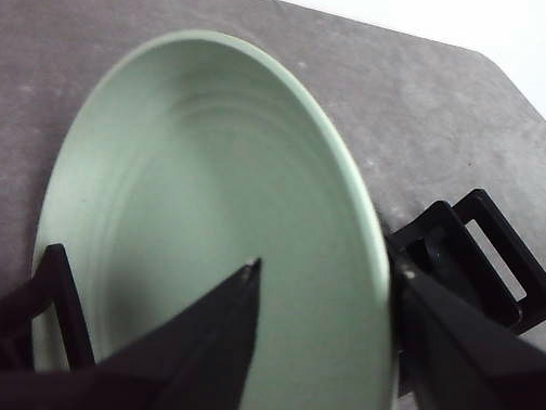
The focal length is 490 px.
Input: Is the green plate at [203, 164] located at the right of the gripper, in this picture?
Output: no
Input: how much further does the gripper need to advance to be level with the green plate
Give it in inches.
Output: 2.9
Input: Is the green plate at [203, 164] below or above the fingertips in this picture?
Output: above
